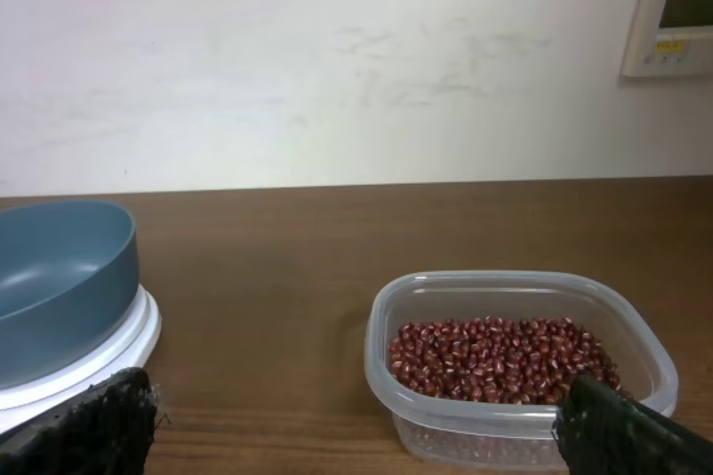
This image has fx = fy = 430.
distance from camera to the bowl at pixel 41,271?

Roughly 36.1cm from the viewpoint.

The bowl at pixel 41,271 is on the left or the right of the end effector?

Left for the bowl at pixel 41,271.

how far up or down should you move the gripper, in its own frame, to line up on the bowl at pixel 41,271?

It's 10.5cm down.

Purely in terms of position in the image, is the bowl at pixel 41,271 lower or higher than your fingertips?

In the image, the bowl at pixel 41,271 appears higher than the fingertips.

